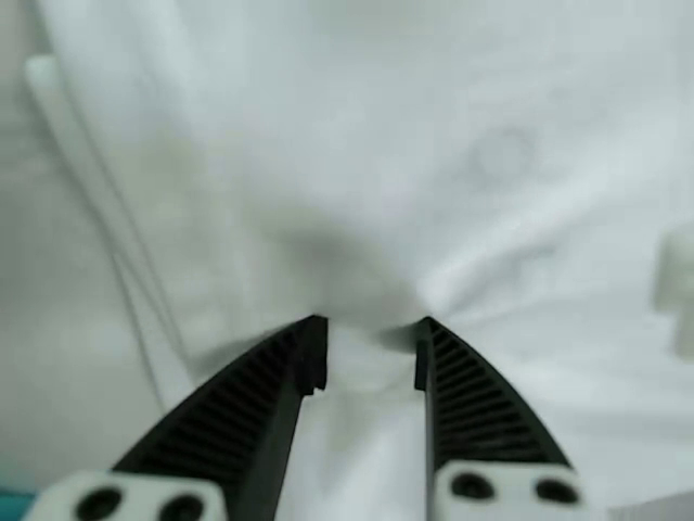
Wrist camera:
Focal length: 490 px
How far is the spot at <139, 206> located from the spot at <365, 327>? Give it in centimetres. 6.8 centimetres
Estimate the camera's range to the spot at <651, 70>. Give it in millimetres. 116 millimetres
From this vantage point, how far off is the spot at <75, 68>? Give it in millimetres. 108 millimetres
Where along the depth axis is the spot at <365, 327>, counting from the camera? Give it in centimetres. 14.1 centimetres
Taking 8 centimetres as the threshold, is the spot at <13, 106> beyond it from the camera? yes
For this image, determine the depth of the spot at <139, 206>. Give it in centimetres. 12.2 centimetres
